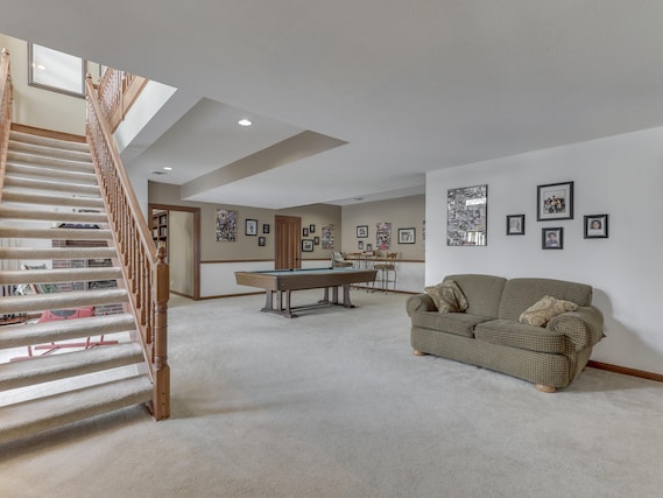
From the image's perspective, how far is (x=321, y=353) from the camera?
12.3 ft

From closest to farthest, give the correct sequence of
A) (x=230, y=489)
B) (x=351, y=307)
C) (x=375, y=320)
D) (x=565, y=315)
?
(x=230, y=489) < (x=565, y=315) < (x=375, y=320) < (x=351, y=307)

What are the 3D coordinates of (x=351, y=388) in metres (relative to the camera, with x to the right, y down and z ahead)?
(0.15, 1.12, 2.84)

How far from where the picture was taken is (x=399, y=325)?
5.16 meters

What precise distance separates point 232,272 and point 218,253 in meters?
0.57

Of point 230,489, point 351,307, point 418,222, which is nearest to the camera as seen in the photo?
point 230,489

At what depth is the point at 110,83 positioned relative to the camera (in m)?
4.68

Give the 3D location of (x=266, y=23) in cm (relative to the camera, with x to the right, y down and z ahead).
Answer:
(-33, -112, 173)

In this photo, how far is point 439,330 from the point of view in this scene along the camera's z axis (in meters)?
3.63

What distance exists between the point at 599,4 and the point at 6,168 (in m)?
5.11

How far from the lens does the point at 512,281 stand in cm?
387

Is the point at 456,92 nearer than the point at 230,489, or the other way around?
the point at 230,489

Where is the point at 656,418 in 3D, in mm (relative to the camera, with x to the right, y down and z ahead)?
(2211, 1153, 2506)

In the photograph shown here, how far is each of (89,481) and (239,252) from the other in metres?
7.02

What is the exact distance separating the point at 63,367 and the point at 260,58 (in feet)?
7.53

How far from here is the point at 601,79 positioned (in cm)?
236

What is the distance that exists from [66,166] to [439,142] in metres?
4.36

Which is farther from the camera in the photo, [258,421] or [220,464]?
[258,421]

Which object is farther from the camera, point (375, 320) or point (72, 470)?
point (375, 320)

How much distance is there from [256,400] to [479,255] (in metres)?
3.24

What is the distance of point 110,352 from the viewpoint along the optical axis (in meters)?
2.50

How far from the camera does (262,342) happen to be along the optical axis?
4189 mm

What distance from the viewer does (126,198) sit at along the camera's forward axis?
2.89 metres
